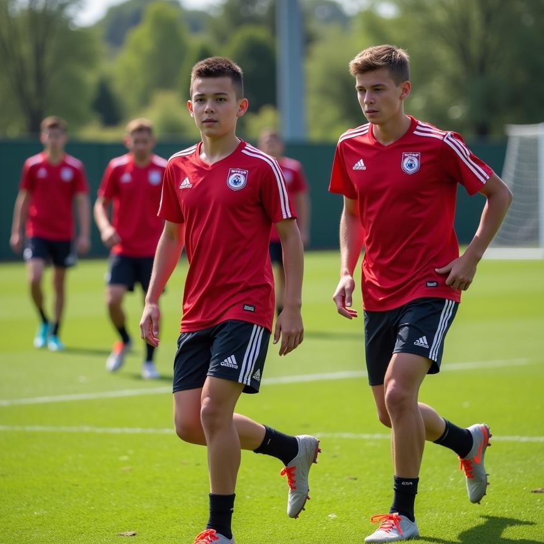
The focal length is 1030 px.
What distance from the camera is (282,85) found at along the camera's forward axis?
3349 centimetres

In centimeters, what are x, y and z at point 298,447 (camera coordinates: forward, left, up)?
(525, -13, -89)

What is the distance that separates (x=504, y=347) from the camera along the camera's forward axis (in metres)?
11.7

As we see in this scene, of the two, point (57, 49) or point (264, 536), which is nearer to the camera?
point (264, 536)

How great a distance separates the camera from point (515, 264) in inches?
1024

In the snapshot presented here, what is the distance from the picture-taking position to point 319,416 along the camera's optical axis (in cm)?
794

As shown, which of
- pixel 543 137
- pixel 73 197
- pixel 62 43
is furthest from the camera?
pixel 62 43

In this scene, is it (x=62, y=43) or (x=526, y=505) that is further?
(x=62, y=43)

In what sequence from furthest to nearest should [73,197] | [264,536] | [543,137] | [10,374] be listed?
1. [543,137]
2. [73,197]
3. [10,374]
4. [264,536]

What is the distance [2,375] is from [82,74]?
216 feet

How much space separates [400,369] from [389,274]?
1.67 feet

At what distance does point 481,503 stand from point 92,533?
205cm

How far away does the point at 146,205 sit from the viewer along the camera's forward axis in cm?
1031

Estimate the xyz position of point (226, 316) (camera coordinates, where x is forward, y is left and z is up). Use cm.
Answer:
(480, 21, -20)

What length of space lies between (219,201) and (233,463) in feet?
3.99

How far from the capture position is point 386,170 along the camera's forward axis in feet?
16.8

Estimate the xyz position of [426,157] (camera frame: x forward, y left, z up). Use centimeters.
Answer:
(507, -76, 56)

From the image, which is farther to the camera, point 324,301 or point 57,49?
point 57,49

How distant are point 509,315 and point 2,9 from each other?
2410 inches

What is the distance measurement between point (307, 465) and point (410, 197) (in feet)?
4.78

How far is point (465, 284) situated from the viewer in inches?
196

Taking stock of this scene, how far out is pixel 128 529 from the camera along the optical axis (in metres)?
5.08

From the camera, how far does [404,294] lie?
505 cm
